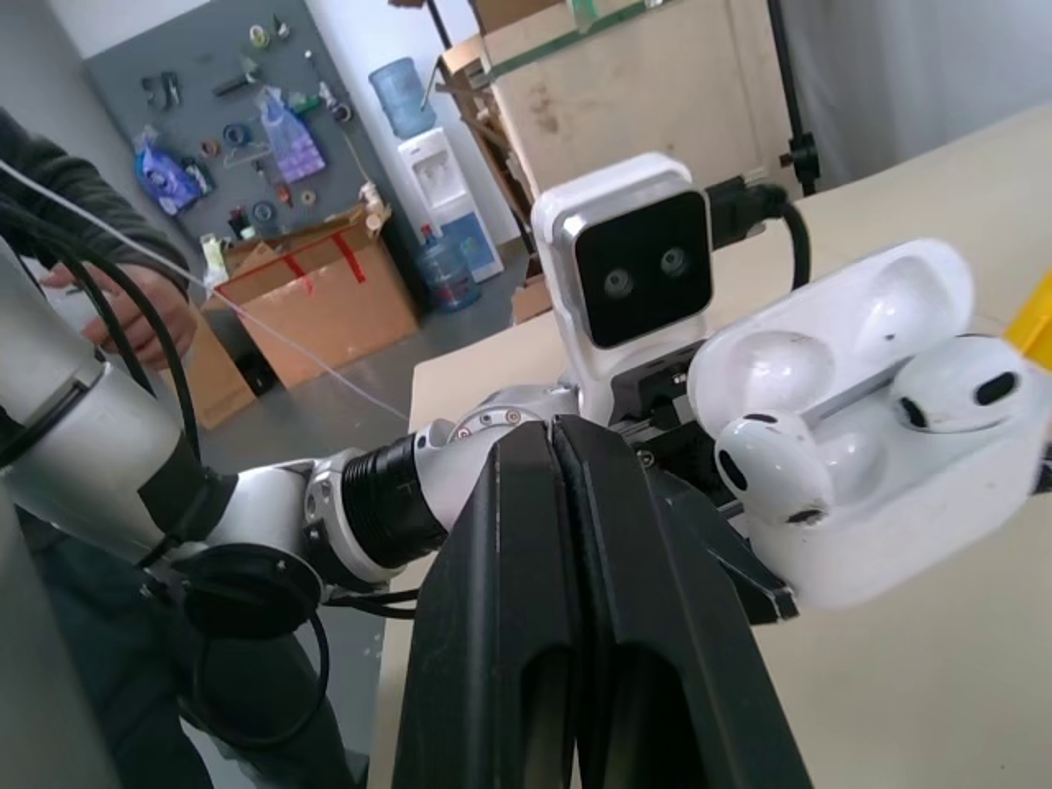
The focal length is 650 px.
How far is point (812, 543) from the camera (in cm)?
10.8
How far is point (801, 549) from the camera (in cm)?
11.0
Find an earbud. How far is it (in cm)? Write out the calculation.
Location: (959, 387)
Endpoints: (954, 338), (963, 431)
Size in pixels = sqrt((963 - 954)**2 + (431 - 338)**2) = 93 px
True size ~ 1.4 cm
Depth = focal length * true size / size in pixels = 650 * 1.4 / 93 = 9.8 cm
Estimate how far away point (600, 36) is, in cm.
88.2
